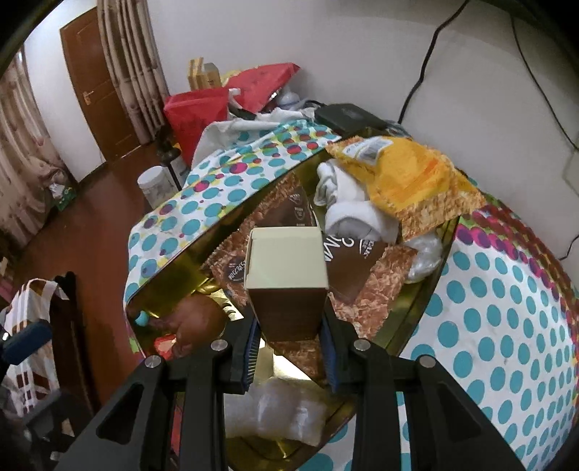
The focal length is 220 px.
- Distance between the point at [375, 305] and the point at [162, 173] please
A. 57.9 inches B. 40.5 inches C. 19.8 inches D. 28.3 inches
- C. 19.8 inches
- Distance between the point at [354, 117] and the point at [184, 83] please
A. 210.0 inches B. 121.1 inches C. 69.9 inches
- C. 69.9 inches
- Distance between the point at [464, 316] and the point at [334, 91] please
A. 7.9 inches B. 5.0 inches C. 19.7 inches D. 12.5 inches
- C. 19.7 inches
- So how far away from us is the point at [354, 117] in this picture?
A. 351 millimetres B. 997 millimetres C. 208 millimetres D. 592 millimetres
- A. 351 millimetres
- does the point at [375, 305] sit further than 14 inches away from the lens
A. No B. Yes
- A. No
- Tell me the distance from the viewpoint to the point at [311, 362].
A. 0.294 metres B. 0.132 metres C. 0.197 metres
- B. 0.132 metres
